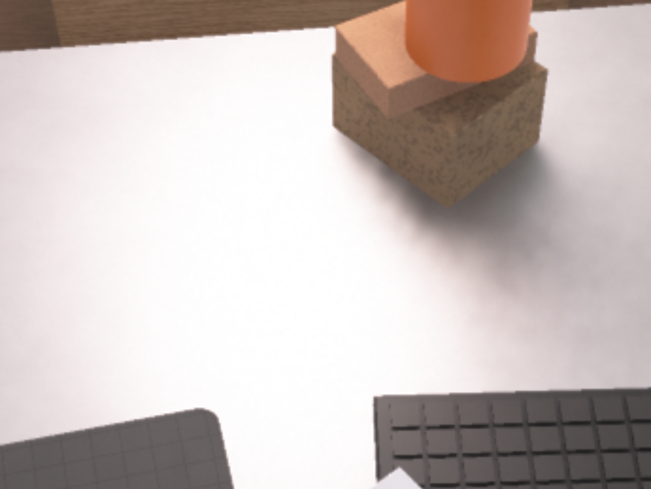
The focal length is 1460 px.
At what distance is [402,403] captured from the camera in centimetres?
81.2

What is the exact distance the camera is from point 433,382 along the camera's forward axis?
2.765ft

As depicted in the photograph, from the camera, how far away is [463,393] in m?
0.819

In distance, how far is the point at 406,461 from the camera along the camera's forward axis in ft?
2.578

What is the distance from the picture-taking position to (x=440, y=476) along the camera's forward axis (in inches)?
30.66
